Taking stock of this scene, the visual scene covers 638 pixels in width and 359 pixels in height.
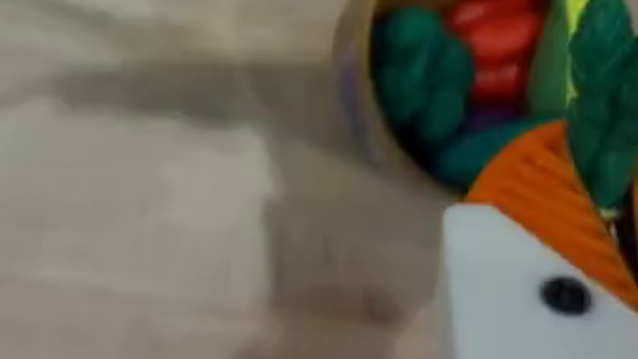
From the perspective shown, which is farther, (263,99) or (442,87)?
(263,99)

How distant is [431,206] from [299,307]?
0.096 meters

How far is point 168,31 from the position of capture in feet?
1.262

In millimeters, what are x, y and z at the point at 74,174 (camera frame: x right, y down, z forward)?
(-124, -3, 379)

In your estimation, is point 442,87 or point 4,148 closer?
point 442,87

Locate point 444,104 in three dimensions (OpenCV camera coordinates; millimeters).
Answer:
(62, -37, 333)

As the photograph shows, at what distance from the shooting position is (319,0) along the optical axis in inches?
15.65

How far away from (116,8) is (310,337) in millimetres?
208

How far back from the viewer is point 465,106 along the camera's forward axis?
35.0 cm

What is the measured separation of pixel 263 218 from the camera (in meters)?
0.395

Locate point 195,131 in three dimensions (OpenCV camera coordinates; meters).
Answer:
(-0.066, -0.027, 0.388)

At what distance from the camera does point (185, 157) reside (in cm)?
38.8

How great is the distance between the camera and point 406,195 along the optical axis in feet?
1.340

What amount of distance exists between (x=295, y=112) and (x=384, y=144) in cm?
8.8

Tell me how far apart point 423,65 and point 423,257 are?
13.4cm

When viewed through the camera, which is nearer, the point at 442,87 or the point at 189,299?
the point at 442,87

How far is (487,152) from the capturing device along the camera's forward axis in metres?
0.324

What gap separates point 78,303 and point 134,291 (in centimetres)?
2.7

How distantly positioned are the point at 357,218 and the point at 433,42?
0.408 feet

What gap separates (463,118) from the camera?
345 millimetres

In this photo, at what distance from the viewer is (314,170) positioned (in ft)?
1.309
